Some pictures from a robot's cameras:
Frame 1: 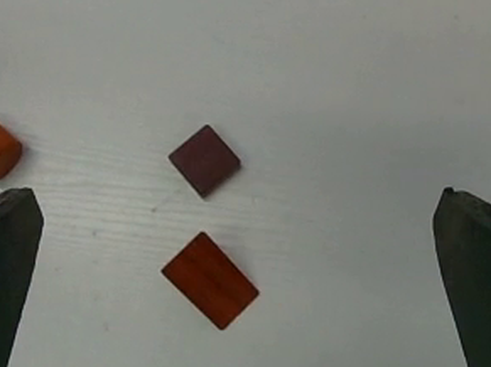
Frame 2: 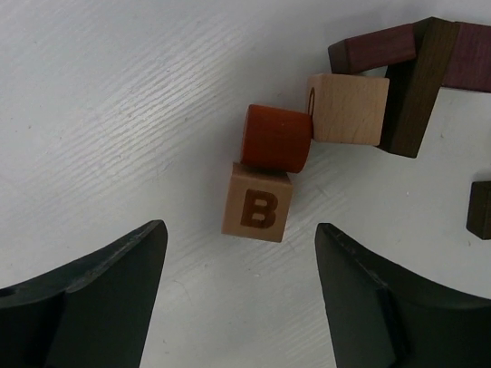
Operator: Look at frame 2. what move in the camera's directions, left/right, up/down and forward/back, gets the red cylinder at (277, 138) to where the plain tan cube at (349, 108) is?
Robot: 3.1 centimetres right, then 1.2 centimetres up, then 0.4 centimetres back
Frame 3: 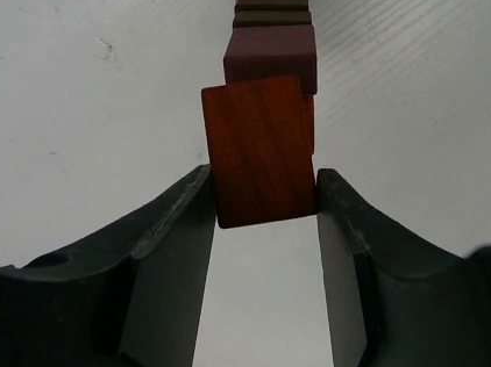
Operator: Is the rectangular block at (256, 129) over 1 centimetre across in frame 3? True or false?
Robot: true
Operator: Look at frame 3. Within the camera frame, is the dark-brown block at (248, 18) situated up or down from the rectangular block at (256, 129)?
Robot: up
